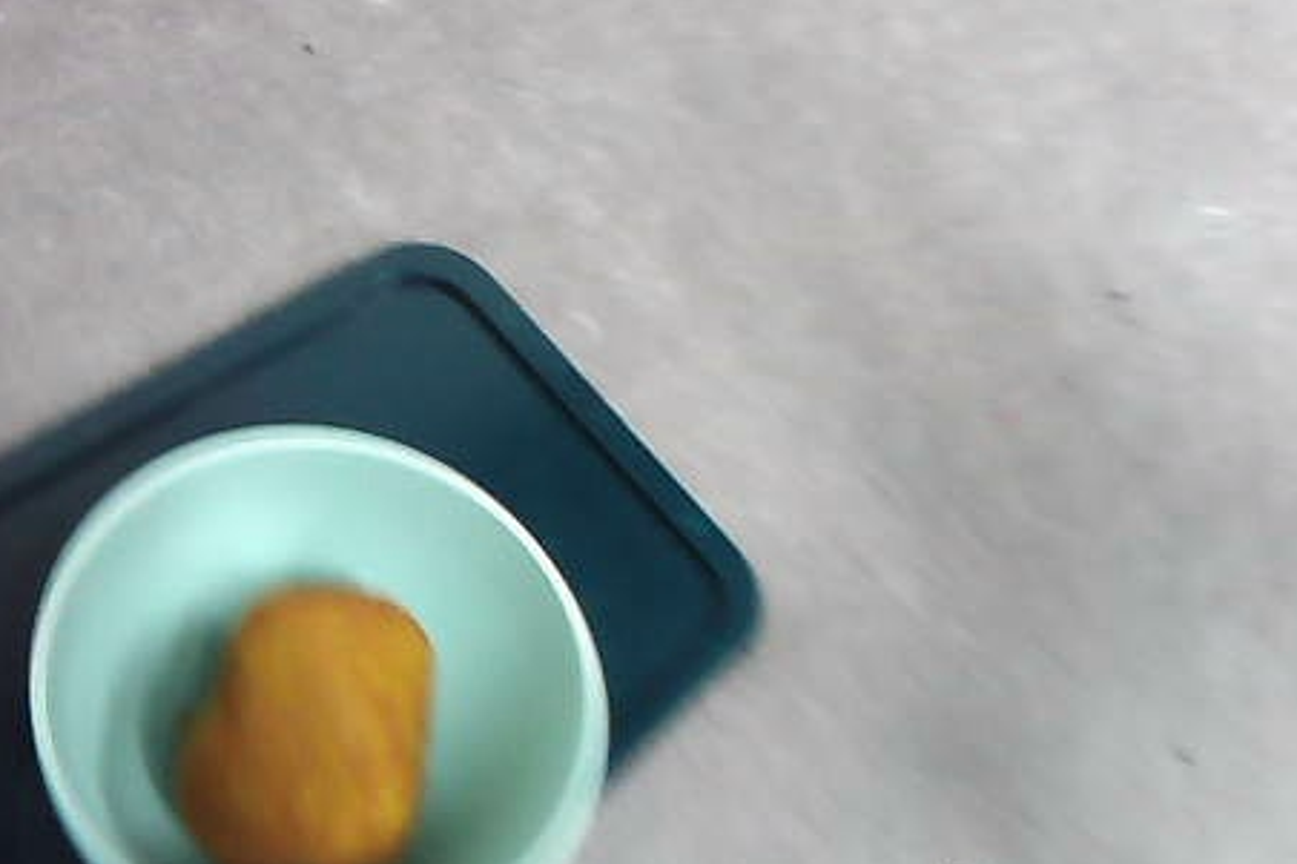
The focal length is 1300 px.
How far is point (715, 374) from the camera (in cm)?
43.8
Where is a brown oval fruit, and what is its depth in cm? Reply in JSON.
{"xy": [308, 736], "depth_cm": 29.0}
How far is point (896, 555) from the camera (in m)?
0.437
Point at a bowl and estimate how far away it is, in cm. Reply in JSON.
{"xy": [153, 592], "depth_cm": 30.8}
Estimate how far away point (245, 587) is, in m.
0.331
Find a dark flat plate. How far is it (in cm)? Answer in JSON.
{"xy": [555, 466], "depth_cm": 39.6}
